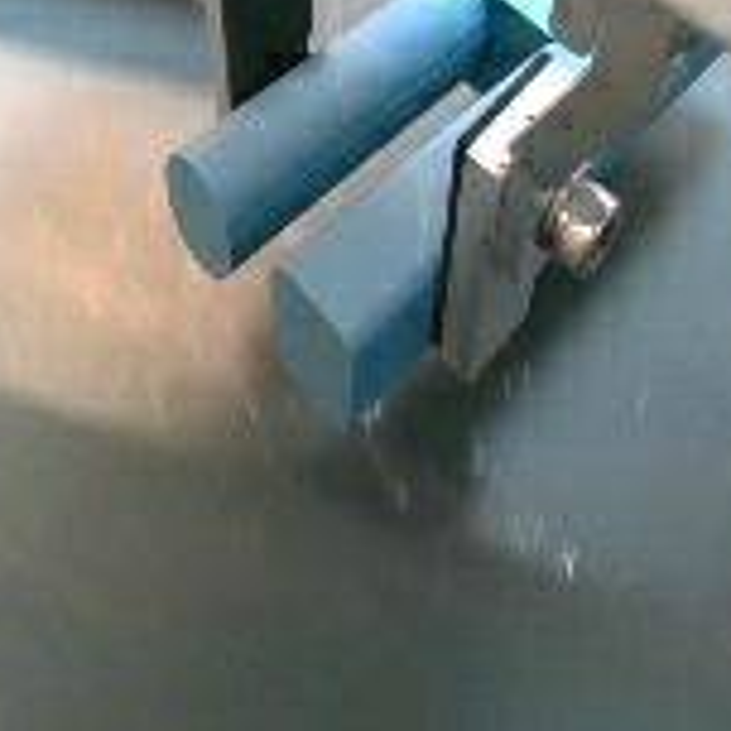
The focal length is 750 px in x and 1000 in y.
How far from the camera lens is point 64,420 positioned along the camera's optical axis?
155mm

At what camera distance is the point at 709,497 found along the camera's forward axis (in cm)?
15.9

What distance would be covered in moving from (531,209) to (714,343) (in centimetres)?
8.9

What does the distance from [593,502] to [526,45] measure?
0.247 ft

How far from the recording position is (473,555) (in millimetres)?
149

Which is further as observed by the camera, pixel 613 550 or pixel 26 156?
pixel 26 156

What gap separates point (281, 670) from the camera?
89 millimetres

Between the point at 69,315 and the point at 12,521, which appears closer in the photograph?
the point at 12,521

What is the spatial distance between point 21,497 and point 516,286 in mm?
80

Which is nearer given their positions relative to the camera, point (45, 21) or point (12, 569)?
point (12, 569)

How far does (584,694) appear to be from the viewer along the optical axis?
0.098m

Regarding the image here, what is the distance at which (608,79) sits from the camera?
0.340 feet

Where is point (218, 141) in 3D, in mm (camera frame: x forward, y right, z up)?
(139, -27, 31)

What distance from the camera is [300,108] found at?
5.77 inches

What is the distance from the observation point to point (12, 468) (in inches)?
4.34

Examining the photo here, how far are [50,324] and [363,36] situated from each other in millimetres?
84

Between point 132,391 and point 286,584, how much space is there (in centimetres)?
7.1

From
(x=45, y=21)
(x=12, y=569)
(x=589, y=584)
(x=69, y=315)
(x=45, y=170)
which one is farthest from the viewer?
(x=45, y=21)

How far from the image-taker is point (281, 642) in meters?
0.093

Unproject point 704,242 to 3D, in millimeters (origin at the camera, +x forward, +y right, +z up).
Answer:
(194, 86, 23)

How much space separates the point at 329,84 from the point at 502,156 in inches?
2.22

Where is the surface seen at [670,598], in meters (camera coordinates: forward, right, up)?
(0.148, 0.059, -0.034)

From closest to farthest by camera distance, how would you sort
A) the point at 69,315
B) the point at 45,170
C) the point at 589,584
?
the point at 589,584, the point at 69,315, the point at 45,170
